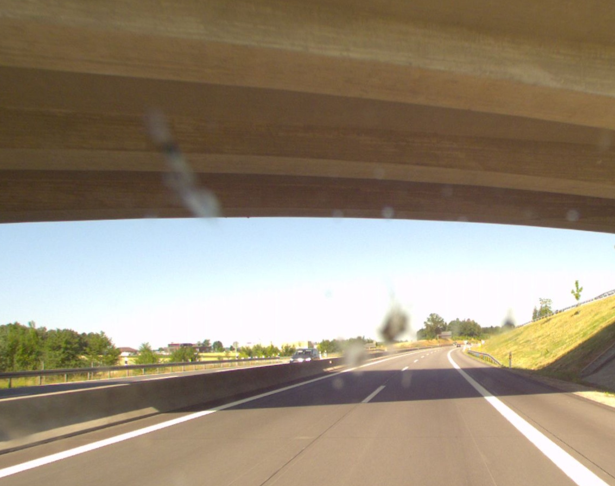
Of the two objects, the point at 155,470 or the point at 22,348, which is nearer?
the point at 155,470

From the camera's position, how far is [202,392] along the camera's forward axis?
15577mm

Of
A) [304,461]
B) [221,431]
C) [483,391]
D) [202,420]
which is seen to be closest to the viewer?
[304,461]

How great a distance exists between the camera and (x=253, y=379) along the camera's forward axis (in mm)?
19827

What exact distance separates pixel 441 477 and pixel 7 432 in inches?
272

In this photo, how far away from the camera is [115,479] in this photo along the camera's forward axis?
6493mm

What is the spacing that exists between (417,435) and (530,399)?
6613 millimetres

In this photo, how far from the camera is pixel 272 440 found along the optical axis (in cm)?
851

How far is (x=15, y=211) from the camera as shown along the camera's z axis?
65.4 ft

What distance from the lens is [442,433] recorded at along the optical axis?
8.47 metres

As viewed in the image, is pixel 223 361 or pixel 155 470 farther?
pixel 223 361

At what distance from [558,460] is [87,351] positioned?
84.5m

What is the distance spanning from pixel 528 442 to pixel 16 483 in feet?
22.5

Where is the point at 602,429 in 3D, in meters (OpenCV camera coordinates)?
(5.15, 3.15, 8.03)

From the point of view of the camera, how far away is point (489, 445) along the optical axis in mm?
7264

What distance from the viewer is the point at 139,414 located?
40.2ft

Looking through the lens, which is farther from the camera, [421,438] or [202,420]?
[202,420]

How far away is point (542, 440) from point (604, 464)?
2.07 meters

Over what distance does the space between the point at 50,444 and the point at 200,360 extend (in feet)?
150

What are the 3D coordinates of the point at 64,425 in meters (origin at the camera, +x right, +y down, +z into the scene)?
(-4.17, 3.24, 9.99)

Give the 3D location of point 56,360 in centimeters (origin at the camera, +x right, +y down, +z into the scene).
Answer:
(-2963, 1474, 7064)

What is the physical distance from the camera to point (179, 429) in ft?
33.8

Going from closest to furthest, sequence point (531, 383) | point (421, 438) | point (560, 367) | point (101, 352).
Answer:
1. point (421, 438)
2. point (531, 383)
3. point (560, 367)
4. point (101, 352)
